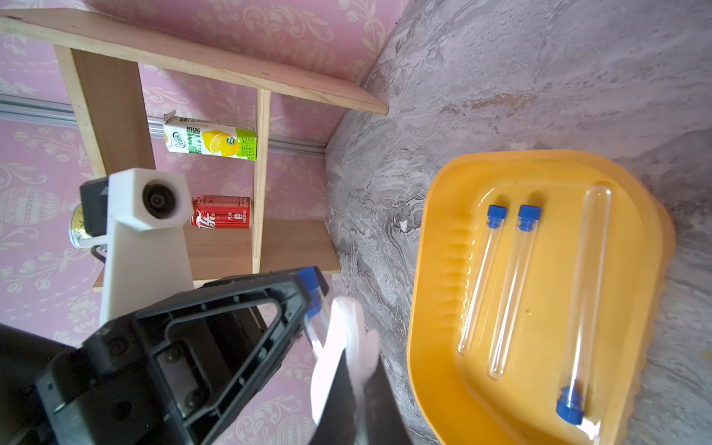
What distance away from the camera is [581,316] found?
0.185 m

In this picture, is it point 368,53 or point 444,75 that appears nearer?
point 444,75

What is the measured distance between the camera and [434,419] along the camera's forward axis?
24.4cm

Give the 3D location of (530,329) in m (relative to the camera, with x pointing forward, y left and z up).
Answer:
(0.218, -0.152, -0.091)

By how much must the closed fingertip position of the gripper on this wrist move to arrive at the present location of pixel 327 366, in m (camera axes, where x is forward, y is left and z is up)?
(0.008, 0.013, -0.006)

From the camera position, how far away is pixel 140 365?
0.112 meters

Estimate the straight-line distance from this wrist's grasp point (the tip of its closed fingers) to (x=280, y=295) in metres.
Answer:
0.044

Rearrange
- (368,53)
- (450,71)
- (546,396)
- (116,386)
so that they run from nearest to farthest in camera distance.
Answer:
(116,386)
(546,396)
(450,71)
(368,53)

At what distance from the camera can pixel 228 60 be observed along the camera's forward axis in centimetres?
39.3

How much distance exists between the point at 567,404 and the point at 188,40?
2.133ft

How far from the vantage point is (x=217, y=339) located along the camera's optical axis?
131 millimetres

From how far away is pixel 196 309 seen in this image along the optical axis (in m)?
0.117

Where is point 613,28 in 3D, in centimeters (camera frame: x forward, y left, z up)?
(17.5, -18.2, 12.5)

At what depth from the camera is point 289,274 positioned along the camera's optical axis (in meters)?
0.115

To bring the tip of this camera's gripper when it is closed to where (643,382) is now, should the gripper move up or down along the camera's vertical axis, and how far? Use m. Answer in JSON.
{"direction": "down", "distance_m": 0.048}

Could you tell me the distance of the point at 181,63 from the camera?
31.9cm

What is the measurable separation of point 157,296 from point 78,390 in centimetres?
4.8

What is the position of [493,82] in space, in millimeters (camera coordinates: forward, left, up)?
(260, -144, 132)

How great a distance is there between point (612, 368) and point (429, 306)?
14.1cm

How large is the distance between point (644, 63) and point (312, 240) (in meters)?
0.650

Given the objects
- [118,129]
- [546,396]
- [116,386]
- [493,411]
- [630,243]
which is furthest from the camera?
[118,129]

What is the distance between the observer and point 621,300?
0.165 metres

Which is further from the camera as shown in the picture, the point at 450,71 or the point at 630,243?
the point at 450,71

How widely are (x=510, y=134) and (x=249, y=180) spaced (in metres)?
0.680

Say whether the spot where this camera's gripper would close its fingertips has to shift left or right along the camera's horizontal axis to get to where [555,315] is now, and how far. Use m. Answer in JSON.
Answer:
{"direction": "right", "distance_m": 0.160}

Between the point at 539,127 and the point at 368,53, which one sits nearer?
the point at 539,127

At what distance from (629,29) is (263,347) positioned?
0.291m
